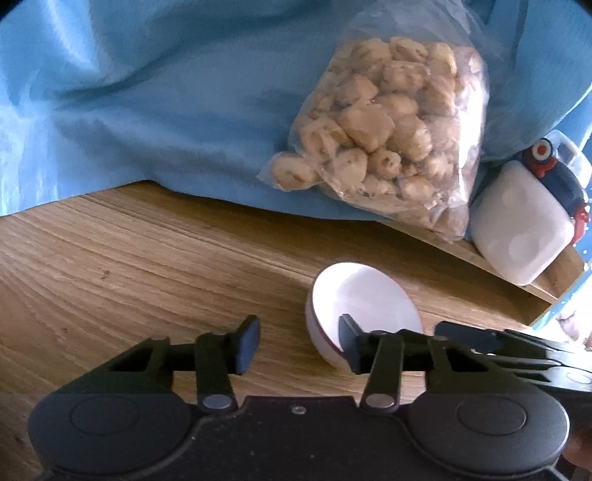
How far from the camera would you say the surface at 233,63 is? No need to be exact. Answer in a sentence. The depth of the surface at 233,63 is 20 cm.
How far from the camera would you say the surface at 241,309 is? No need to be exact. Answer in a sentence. The depth of the surface at 241,309 is 18 cm.
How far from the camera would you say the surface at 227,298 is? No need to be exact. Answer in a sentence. The depth of the surface at 227,298 is 18 cm.
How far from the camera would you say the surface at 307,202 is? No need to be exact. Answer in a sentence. The depth of the surface at 307,202 is 19 cm.
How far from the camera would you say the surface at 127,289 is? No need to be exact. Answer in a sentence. The depth of the surface at 127,289 is 15 cm.
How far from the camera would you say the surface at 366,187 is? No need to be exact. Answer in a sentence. The depth of the surface at 366,187 is 16 cm.
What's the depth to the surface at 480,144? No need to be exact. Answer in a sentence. The distance between the camera and the surface at 480,144 comes out to 17 cm.
